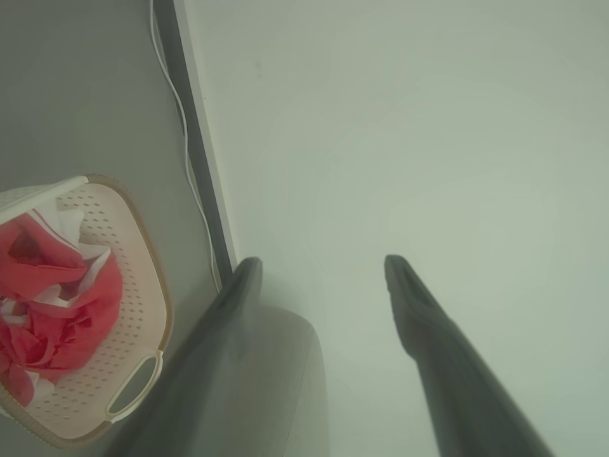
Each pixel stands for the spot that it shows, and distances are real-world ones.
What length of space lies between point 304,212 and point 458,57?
1.588 ft

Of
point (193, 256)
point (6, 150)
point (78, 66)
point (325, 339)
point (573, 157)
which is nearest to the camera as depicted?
point (6, 150)

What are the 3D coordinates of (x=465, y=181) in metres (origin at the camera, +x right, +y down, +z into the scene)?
(0.367, -0.109, 0.682)

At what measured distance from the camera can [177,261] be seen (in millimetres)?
798

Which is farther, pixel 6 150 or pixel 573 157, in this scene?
pixel 573 157

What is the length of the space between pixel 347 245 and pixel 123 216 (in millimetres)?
544

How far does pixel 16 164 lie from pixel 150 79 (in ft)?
1.134

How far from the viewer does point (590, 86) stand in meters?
0.536

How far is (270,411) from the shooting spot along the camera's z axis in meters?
0.594

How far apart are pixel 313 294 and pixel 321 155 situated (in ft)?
1.422

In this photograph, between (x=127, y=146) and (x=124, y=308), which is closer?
(x=124, y=308)

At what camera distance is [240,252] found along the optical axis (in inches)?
37.70

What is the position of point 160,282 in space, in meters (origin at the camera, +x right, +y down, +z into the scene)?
(-0.224, 0.084, 0.503)

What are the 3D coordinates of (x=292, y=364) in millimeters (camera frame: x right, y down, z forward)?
(-25, 309, 698)

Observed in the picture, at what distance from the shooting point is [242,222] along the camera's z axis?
2.976 feet

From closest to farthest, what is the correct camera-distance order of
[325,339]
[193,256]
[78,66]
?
1. [78,66]
2. [193,256]
3. [325,339]

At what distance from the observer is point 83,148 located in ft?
1.772

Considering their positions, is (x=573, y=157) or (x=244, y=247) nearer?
(x=573, y=157)

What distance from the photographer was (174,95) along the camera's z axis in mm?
764

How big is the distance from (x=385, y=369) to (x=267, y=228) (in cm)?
63.4

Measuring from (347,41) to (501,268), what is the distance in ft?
2.123

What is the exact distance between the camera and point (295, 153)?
2.517ft

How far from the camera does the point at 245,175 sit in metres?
0.833
